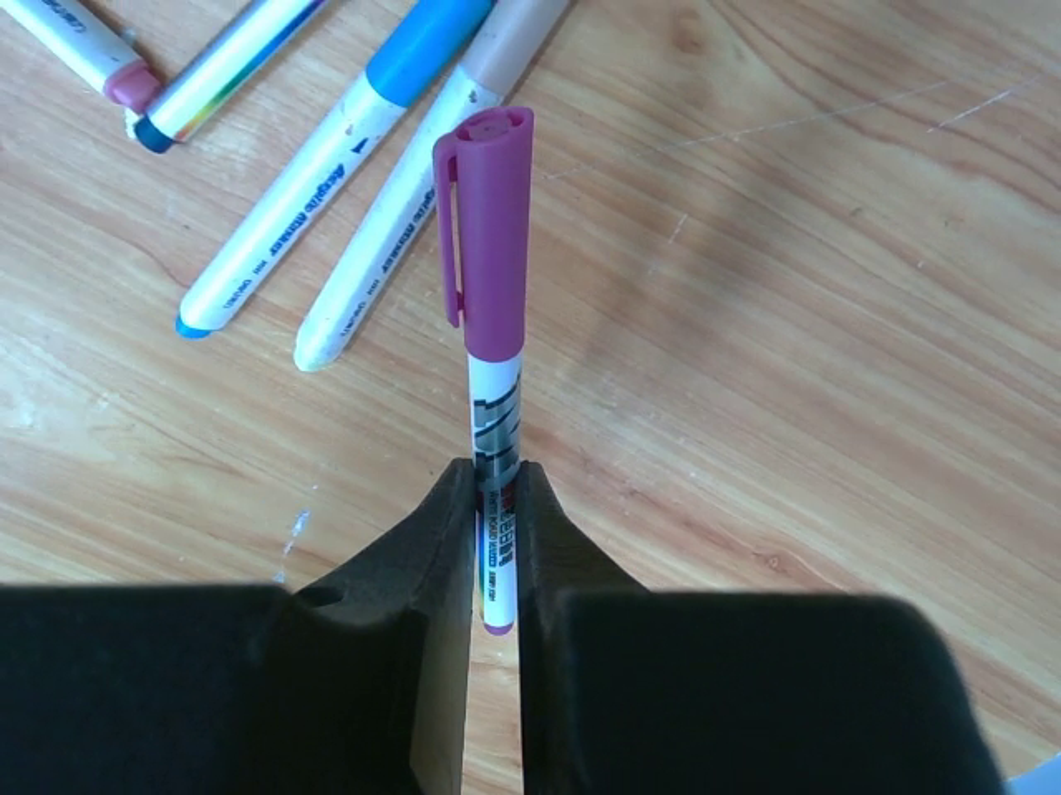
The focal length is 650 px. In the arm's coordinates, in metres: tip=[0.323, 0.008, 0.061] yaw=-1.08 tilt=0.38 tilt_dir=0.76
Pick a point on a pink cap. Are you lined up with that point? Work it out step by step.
Pink cap: at (130, 86)
Spot straight below the gripper: (520, 383)
Offset right in the image ≈ -0.092 m
Offset up in the image ≈ 0.079 m
Image right, in the arm's axes = (cos(yaw), sin(yaw)) = (cos(-1.08), sin(-1.08)) = (0.471, -0.882)
Image up, in the arm's axes = (-sin(yaw), cos(yaw)) = (0.882, 0.471)
Move = offset right × image right + offset up × image up = -0.092 × (0.471, -0.882) + 0.079 × (0.882, 0.471) = (0.026, 0.118) m
New position = tip + move = (0.323, 0.008) + (0.026, 0.118) = (0.349, 0.126) m
Length of the move = √(0.026² + 0.118²) = 0.121 m
Lined up (within 0.02 m)? 0.121 ≥ 0.02, so no
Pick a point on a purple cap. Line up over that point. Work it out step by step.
Purple cap: at (484, 156)
Spot straight below the gripper: (520, 383)
Offset right in the image ≈ 0.003 m
Offset up in the image ≈ 0.074 m
Image right, in the arm's axes = (cos(yaw), sin(yaw)) = (cos(-1.08), sin(-1.08)) = (0.471, -0.882)
Image up, in the arm's axes = (-sin(yaw), cos(yaw)) = (0.882, 0.471)
Move = offset right × image right + offset up × image up = 0.003 × (0.471, -0.882) + 0.074 × (0.882, 0.471) = (0.067, 0.032) m
New position = tip + move = (0.323, 0.008) + (0.067, 0.032) = (0.390, 0.040) m
Length of the move = √(0.067² + 0.032²) = 0.074 m
Lined up to begin with (within 0.02 m)? 0.074 ≥ 0.02, so no
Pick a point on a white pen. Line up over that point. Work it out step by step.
White pen: at (83, 42)
Spot straight below the gripper: (520, 383)
Offset right in the image ≈ -0.100 m
Offset up in the image ≈ 0.089 m
Image right, in the arm's axes = (cos(yaw), sin(yaw)) = (cos(-1.08), sin(-1.08)) = (0.471, -0.882)
Image up, in the arm's axes = (-sin(yaw), cos(yaw)) = (0.882, 0.471)
Move = offset right × image right + offset up × image up = -0.100 × (0.471, -0.882) + 0.089 × (0.882, 0.471) = (0.031, 0.130) m
New position = tip + move = (0.323, 0.008) + (0.031, 0.130) = (0.354, 0.138) m
Length of the move = √(0.031² + 0.130²) = 0.134 m
Lined up to begin with (within 0.02 m)? 0.134 ≥ 0.02, so no
